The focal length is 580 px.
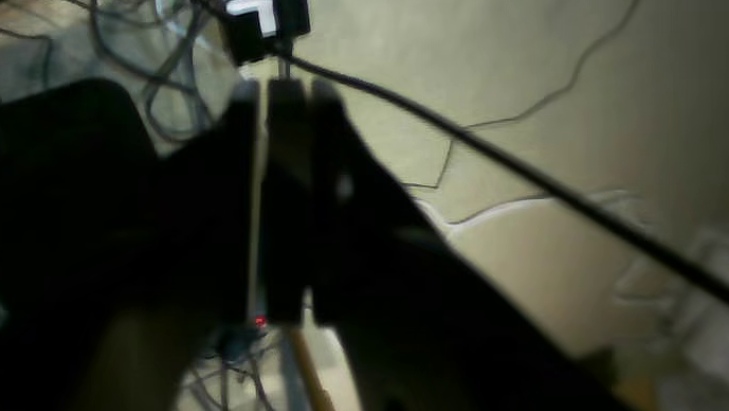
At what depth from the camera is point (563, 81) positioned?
498 millimetres

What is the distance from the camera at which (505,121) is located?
49.1 centimetres

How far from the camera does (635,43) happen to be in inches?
20.17

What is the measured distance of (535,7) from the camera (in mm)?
445

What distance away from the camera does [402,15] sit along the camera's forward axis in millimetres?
397

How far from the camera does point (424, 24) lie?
1.344ft

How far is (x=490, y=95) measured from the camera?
471 millimetres

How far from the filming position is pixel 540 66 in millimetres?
478

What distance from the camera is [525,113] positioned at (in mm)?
497
